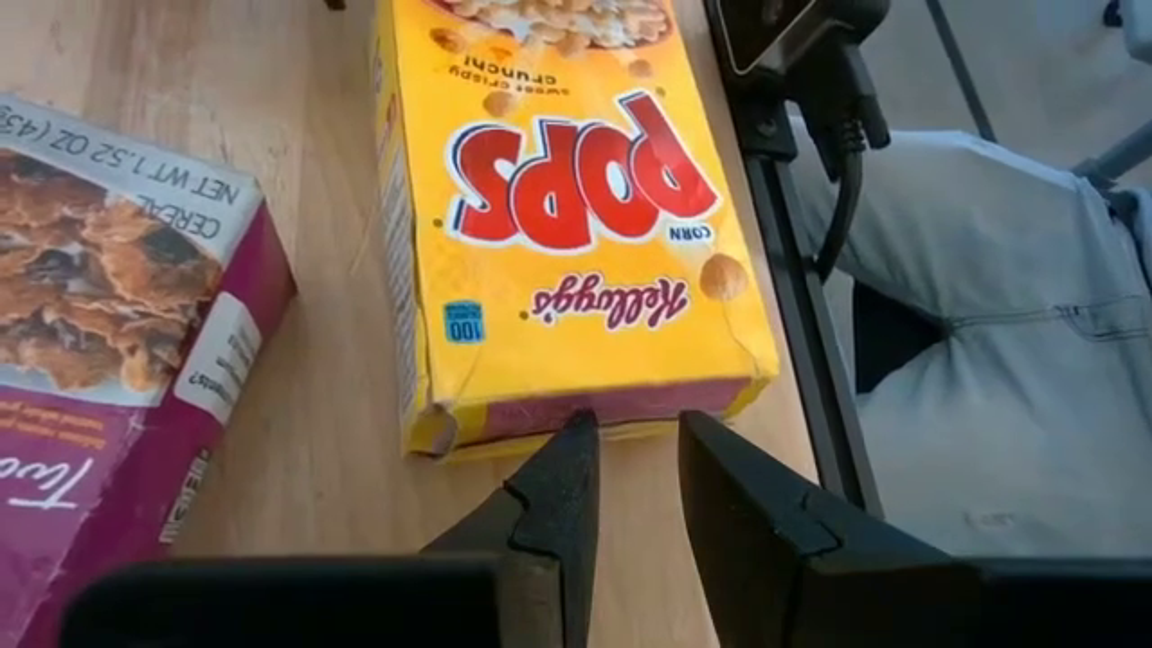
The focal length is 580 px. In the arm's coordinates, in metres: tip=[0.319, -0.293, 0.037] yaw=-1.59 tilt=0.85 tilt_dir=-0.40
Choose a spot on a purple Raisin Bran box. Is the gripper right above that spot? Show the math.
Purple Raisin Bran box: pixel (146, 278)
Where the gripper would land: (621, 438)
Error right in the image ≈ -0.081 m
Error up in the image ≈ 0.014 m
Image right, in the arm's axes = (cos(yaw), sin(yaw)) = (cos(-1.59), sin(-1.59)) = (-0.019, -1.000)
Image up, in the arm's axes = (-sin(yaw), cos(yaw)) = (1.000, -0.019)
Move = error right × image right + error up × image up = -0.081 × (-0.019, -1.000) + 0.014 × (1.000, -0.019) = (0.016, 0.081) m
Goal = tip + move = (0.319, -0.293) + (0.016, 0.081) = (0.335, -0.212) m
Length of the move = √(0.016² + 0.081²) = 0.083 m
Lined up (within 0.02 m)? 0.083 ≥ 0.02, so no
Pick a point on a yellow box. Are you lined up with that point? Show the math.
Yellow box: pixel (578, 303)
Where the gripper would land: (621, 438)
Error right in the image ≈ -0.013 m
Error up in the image ≈ 0.022 m
Image right, in the arm's axes = (cos(yaw), sin(yaw)) = (cos(-1.59), sin(-1.59)) = (-0.019, -1.000)
Image up, in the arm's axes = (-sin(yaw), cos(yaw)) = (1.000, -0.019)
Move = error right × image right + error up × image up = -0.013 × (-0.019, -1.000) + 0.022 × (1.000, -0.019) = (0.022, 0.013) m
Goal = tip + move = (0.319, -0.293) + (0.022, 0.013) = (0.341, -0.280) m
Length of the move = √(0.022² + 0.013²) = 0.026 m
Lined up (within 0.02 m)? 0.026 ≥ 0.02, so no
